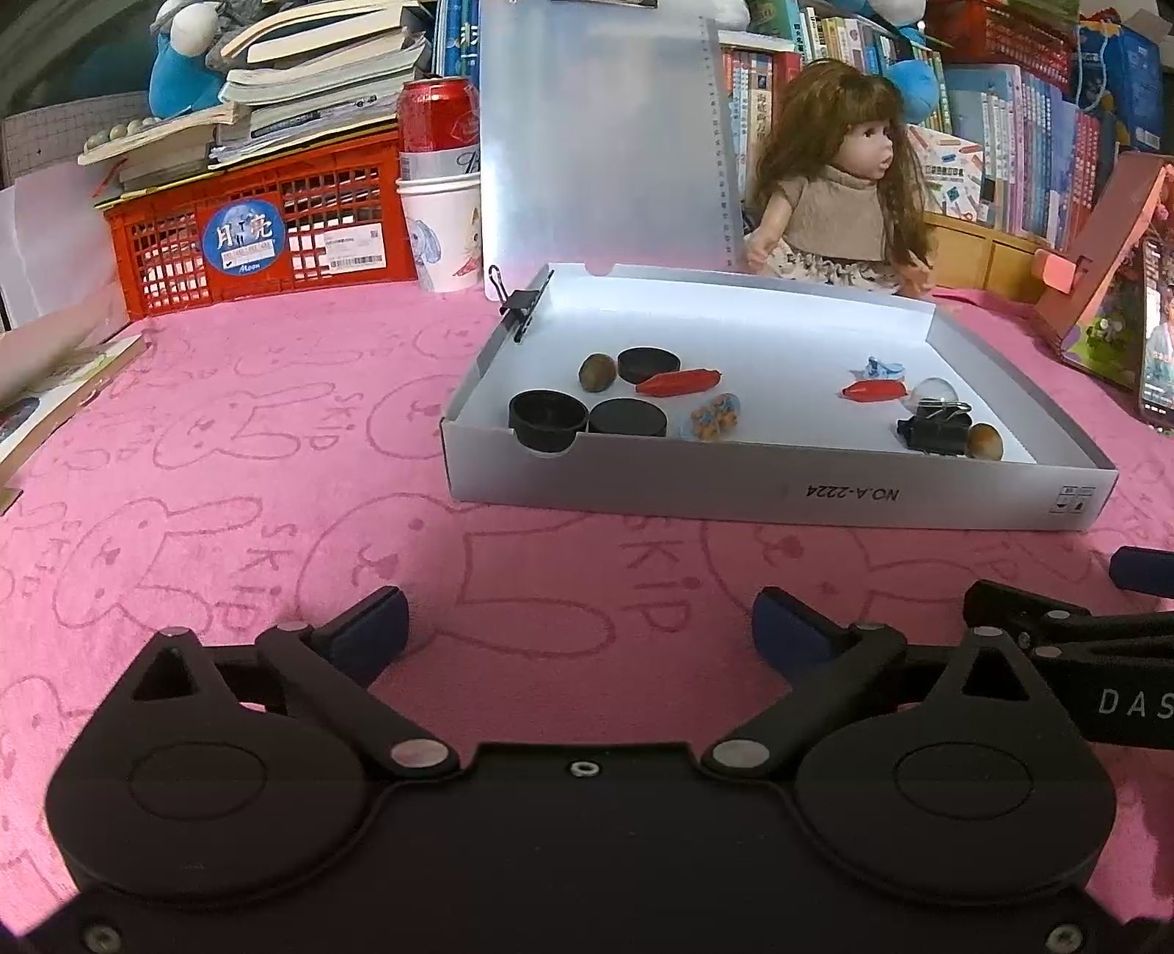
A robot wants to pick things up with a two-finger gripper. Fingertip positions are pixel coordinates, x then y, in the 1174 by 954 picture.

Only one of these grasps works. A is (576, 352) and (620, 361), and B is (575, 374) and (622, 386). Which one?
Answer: B

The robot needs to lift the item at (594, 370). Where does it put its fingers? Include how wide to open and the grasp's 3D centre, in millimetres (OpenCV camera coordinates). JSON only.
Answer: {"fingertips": [[558, 381], [634, 382]], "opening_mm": 38, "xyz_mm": [7, -40, 276]}

